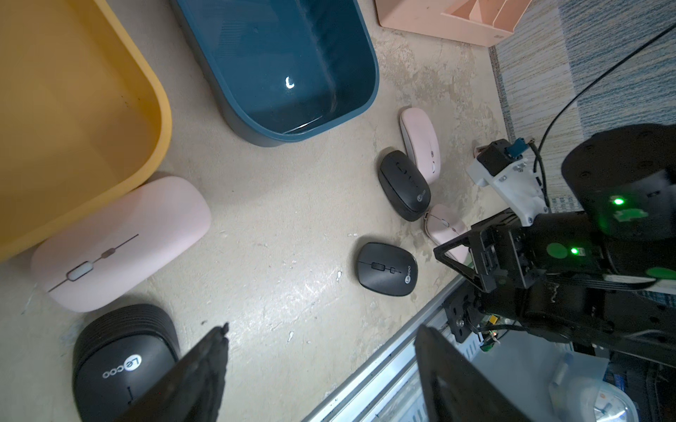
Vertical direction of the black mouse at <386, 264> from the dark teal plastic bin at <287, 59> in the frame: down
The gripper backs away from the dark teal plastic bin at <287, 59> by moving to the right.
In image coordinates, the black mouse lies on the following side of the gripper: right.
